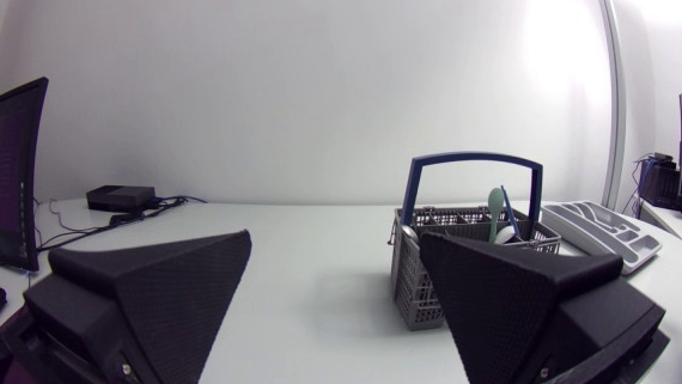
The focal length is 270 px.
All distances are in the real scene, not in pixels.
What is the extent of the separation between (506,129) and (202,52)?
1.037 m

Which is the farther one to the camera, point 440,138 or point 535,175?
point 440,138

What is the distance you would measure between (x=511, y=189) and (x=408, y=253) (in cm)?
78.7

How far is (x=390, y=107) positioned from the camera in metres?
0.758

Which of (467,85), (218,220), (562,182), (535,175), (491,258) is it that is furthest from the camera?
(562,182)

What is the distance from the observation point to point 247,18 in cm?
65.2

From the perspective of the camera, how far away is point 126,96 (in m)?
0.673

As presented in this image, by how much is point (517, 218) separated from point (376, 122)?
49.3 cm

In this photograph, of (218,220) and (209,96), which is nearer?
(218,220)

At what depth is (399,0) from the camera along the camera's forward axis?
2.193 feet

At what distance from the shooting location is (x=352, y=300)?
1.222 feet

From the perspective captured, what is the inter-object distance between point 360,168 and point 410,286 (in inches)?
20.91

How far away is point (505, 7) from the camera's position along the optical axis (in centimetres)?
68.3

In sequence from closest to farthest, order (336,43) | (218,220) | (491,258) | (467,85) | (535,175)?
1. (491,258)
2. (535,175)
3. (218,220)
4. (336,43)
5. (467,85)

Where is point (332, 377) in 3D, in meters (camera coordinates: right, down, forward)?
(-0.008, 0.195, 0.236)

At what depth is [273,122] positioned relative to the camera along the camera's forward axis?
0.745 m

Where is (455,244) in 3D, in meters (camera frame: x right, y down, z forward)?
(0.037, 0.017, 0.081)

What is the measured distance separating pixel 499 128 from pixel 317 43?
660mm

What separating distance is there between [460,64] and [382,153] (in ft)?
1.290

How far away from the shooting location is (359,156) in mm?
790

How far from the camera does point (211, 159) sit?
2.489ft

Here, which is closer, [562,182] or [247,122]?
[247,122]

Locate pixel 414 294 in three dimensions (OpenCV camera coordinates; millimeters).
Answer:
(83, 118, 286)
